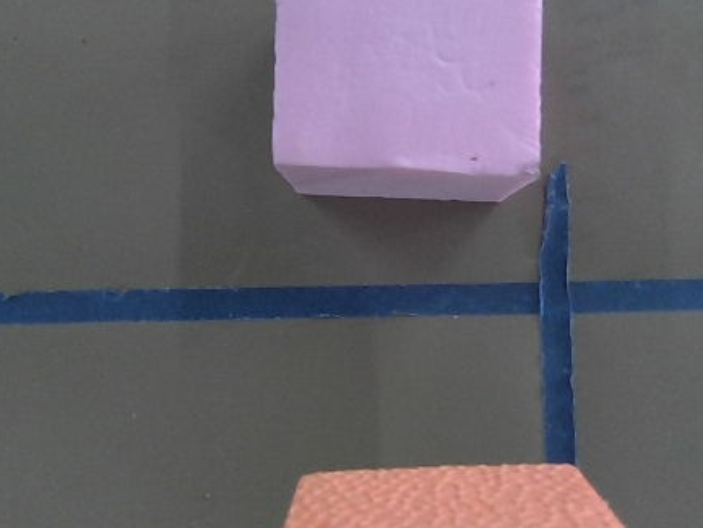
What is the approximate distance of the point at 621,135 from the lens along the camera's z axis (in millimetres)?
230

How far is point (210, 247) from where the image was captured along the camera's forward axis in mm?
232

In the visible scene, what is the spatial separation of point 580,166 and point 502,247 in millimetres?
35

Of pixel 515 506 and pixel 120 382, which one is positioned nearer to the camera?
pixel 515 506

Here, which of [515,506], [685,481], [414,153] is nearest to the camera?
[515,506]

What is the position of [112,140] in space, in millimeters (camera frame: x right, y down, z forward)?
(-72, -38, 233)

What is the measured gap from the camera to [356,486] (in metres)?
0.134

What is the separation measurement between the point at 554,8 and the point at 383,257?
0.094 meters

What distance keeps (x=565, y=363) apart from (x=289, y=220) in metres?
0.095

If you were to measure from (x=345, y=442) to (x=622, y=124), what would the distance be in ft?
0.428

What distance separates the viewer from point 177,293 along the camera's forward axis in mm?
232

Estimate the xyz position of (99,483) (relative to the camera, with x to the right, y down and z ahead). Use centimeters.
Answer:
(-7.5, 6.6, 23.1)

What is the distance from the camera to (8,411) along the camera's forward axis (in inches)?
9.14

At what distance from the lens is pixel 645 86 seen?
230mm

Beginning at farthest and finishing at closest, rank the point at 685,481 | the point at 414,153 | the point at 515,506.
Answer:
the point at 685,481, the point at 414,153, the point at 515,506

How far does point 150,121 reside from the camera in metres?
0.233

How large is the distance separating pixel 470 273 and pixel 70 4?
0.483 feet

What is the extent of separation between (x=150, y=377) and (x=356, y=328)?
64 mm

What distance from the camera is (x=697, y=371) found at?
22.8cm

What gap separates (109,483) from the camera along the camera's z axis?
231mm

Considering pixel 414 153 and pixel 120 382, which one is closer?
pixel 414 153

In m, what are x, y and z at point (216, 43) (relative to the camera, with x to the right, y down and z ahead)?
(-0.041, -0.068, 0.233)

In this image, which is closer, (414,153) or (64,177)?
(414,153)
